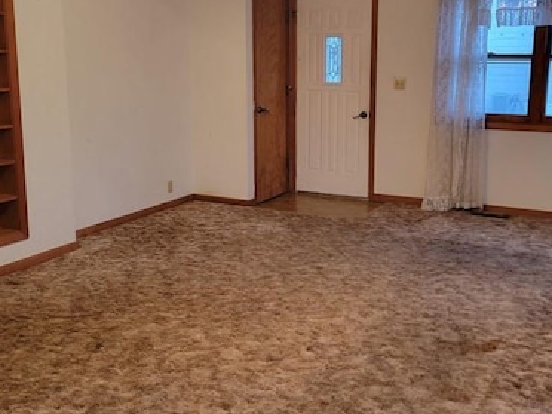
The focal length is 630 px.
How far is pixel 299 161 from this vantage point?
6.73 meters

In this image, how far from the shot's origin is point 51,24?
4368 millimetres

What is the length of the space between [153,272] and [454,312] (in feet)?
6.58

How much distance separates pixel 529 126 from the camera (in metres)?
5.48

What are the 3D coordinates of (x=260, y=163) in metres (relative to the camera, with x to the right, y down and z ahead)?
(-0.15, -0.43, 6.23)

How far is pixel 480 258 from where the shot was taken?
177 inches

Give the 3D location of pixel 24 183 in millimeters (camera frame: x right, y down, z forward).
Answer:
(-1705, -168, 4353)

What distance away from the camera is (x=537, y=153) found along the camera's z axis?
550cm

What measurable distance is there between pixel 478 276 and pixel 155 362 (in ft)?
7.24

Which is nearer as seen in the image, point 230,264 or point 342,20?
point 230,264

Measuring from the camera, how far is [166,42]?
5.78 metres

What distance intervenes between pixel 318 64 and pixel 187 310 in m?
3.53

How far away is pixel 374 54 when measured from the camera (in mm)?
6032

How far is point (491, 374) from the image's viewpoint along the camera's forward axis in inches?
114

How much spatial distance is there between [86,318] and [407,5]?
4049 millimetres

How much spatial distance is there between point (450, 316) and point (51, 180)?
290 centimetres

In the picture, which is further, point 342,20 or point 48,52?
point 342,20

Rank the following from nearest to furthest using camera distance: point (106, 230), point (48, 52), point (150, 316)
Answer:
point (150, 316) < point (48, 52) < point (106, 230)

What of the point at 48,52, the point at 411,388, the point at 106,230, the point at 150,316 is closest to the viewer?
the point at 411,388

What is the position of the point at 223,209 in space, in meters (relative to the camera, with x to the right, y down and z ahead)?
(-0.49, 0.02, 5.98)

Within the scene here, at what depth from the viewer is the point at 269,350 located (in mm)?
3193

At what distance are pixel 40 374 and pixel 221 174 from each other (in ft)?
11.2

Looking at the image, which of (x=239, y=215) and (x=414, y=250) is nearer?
(x=414, y=250)
